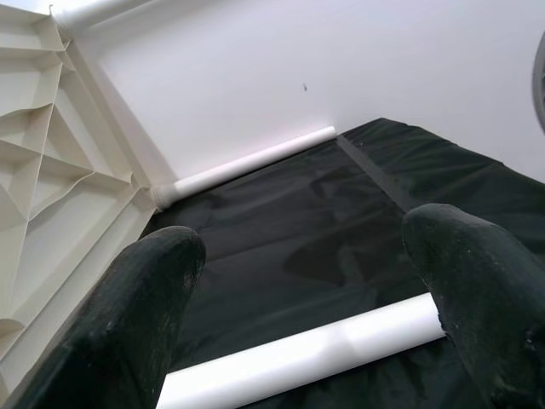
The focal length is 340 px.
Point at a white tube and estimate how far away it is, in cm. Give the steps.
Position in the image: (247, 377)
Edge pixels: (290, 337), (304, 383)
Size in the image = √((304 − 290)² + (383 − 337)²) = 48 px
Real size ≈ 3.0 cm
Depth = focal length × real size ÷ size in the image = 340 × 3.0 ÷ 48 = 21.2 cm
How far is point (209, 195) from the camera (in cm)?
68.6
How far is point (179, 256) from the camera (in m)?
0.085
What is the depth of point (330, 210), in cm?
50.2
